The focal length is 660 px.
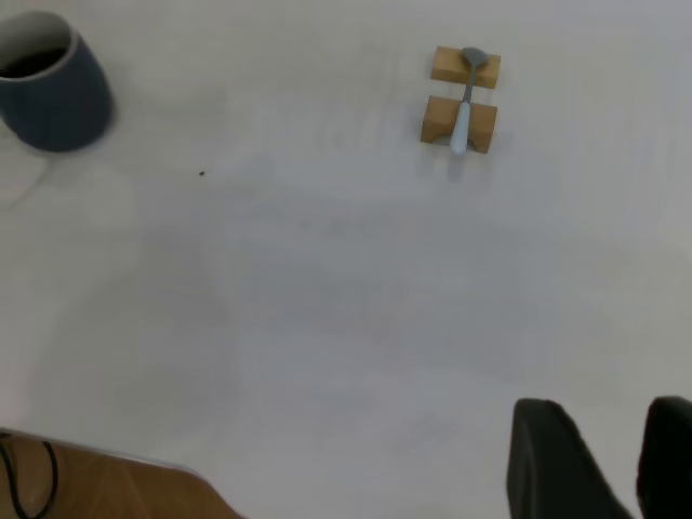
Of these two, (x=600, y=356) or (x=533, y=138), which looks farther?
(x=533, y=138)

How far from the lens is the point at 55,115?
54.0 cm

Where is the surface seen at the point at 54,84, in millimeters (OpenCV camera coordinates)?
(-224, -142, 520)

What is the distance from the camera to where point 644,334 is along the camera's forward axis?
19.52 inches

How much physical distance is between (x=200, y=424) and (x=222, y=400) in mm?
22

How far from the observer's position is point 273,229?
54.2cm

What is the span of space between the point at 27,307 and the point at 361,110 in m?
0.327

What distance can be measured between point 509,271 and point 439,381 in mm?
110

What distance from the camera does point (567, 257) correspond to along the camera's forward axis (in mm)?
528

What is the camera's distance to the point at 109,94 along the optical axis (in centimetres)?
59.6

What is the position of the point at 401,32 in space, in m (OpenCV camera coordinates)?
(0.061, -0.231, 0.654)

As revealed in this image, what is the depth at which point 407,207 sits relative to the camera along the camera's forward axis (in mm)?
553

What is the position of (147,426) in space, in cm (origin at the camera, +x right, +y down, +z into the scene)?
(-13.5, 11.3, 46.3)

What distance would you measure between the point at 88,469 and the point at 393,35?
1.023 metres

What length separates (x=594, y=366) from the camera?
19.03 inches

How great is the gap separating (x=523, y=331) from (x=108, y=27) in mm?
493

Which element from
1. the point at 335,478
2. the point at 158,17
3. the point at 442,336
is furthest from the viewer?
the point at 158,17

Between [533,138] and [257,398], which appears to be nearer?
[257,398]

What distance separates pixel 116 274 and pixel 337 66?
286 mm

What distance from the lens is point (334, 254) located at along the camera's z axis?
1.741ft

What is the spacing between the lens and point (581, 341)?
49.3 cm

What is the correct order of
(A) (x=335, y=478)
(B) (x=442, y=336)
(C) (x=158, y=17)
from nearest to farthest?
(A) (x=335, y=478), (B) (x=442, y=336), (C) (x=158, y=17)

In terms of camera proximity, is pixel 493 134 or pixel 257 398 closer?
pixel 257 398
